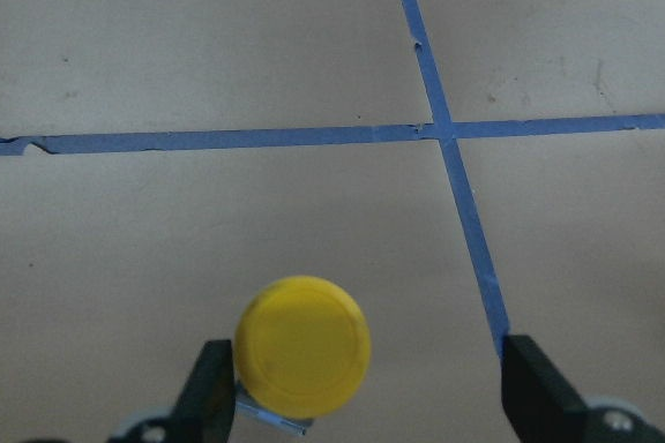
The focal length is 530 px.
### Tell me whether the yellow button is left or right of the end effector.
left

